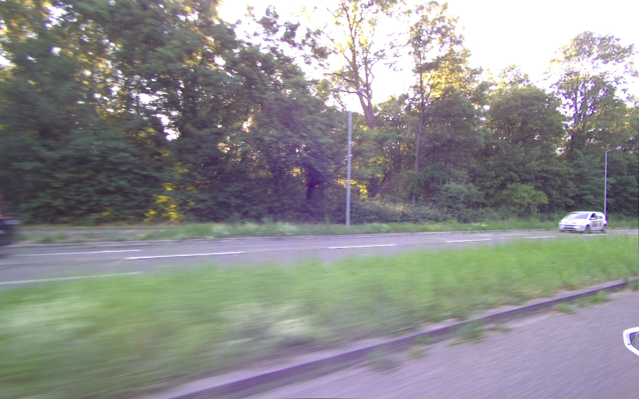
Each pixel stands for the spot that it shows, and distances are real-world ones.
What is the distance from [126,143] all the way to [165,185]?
8.94 feet

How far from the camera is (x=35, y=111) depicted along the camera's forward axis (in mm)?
13204

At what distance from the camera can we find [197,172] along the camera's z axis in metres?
20.3

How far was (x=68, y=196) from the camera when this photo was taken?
15.3 meters

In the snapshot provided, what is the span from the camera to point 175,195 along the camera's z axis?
54.7ft

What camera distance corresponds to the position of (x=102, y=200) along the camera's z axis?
600 inches

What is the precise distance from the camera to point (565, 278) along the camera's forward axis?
586 centimetres

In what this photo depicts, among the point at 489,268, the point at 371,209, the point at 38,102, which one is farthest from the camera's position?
the point at 371,209

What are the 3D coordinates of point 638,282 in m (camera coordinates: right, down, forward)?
(6.53, 1.60, 6.76)

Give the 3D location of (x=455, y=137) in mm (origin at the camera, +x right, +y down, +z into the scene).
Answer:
(12241, -5675, 30126)

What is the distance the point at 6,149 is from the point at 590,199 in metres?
52.7

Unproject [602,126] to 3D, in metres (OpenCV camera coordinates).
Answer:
(36.52, -9.46, 42.72)

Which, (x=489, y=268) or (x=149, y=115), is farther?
(x=149, y=115)

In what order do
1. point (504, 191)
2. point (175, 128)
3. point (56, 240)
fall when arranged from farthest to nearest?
point (504, 191)
point (175, 128)
point (56, 240)

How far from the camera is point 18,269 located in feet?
22.0

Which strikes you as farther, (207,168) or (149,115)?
(207,168)

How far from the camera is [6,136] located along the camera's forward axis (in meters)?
14.4

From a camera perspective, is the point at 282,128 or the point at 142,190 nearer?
the point at 142,190

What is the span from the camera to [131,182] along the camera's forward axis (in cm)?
1616

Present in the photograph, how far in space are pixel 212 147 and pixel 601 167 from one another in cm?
4539

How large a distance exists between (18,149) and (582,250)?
838 inches

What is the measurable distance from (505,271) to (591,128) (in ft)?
153

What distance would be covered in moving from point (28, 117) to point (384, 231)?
16.7 m
